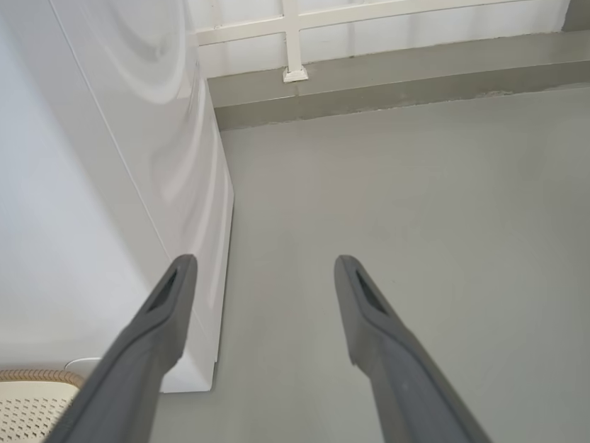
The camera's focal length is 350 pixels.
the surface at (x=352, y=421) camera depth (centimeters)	42.1
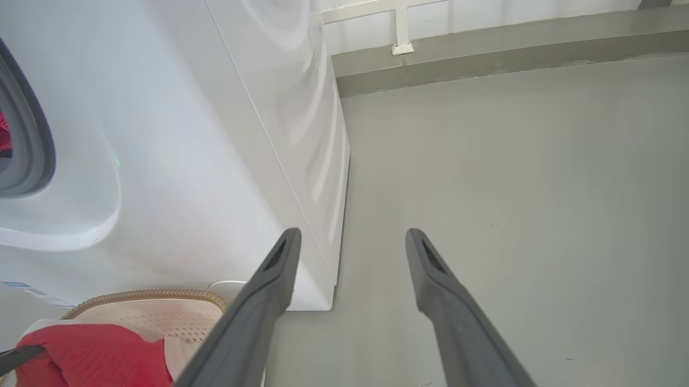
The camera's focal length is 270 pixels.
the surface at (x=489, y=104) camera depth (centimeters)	70.0
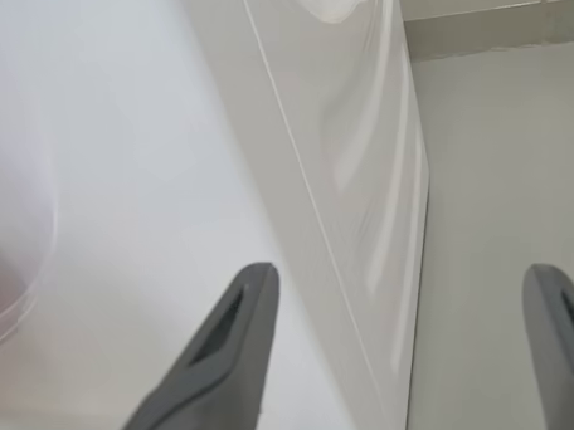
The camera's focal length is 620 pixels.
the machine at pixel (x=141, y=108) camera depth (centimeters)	23.9
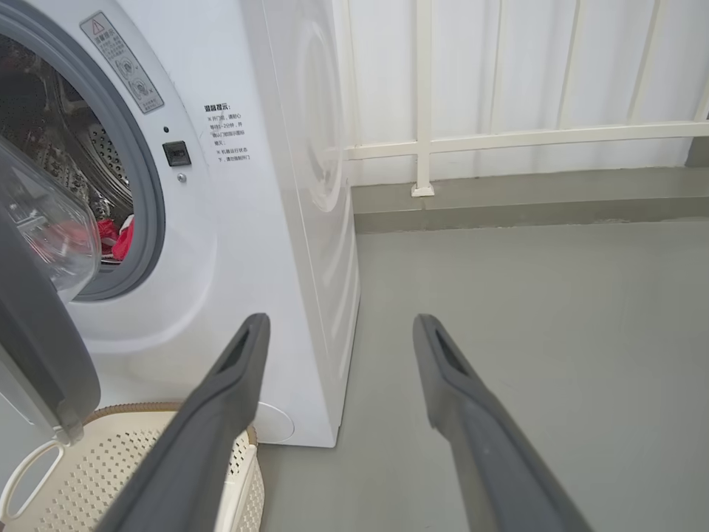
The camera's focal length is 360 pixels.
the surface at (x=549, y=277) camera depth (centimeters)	86.3
